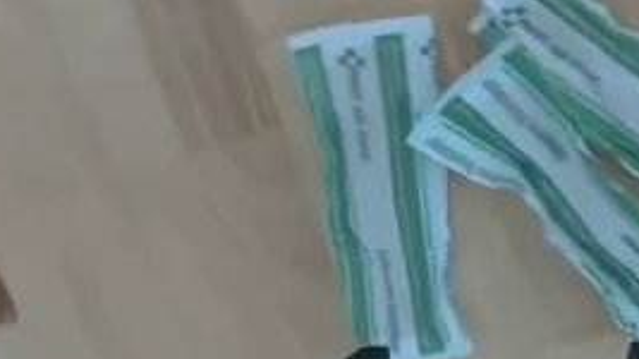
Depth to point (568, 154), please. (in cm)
Around 18.0 cm.

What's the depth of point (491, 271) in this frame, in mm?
The depth is 195 mm.

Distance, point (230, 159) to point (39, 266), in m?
Roughly 0.066 m in a straight line.

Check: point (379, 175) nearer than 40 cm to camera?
Yes.

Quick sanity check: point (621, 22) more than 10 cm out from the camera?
Yes.

